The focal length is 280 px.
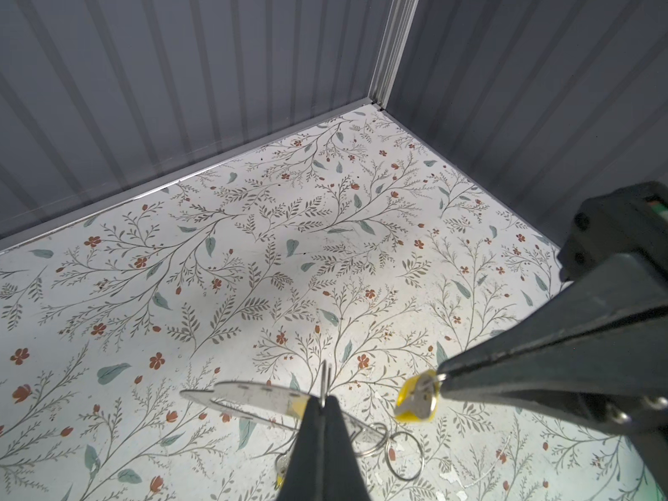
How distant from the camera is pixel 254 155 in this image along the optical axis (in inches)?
20.60

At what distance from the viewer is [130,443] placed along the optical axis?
0.901 ft

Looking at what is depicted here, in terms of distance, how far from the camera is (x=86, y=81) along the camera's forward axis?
0.34 meters

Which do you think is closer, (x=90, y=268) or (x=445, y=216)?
(x=90, y=268)

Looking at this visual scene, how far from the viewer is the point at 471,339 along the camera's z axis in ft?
1.32

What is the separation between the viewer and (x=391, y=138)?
62.3 centimetres

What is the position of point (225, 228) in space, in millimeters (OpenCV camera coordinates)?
(-167, -31, 427)

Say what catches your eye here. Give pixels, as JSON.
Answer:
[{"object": "loose key tag", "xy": [279, 481]}, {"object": "grey keyring", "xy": [422, 461]}]

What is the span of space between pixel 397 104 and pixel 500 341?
2.361 feet

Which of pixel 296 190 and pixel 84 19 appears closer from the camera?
pixel 84 19

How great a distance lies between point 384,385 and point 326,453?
306 millimetres

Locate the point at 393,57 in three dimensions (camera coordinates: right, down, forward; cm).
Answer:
(13.5, -41.1, 65.5)

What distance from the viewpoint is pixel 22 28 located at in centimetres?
27.5

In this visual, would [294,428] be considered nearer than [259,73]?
Yes

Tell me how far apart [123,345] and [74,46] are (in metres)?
0.33

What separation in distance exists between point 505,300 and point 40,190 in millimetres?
689

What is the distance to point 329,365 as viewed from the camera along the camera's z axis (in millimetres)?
350

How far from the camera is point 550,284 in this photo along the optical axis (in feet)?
1.57
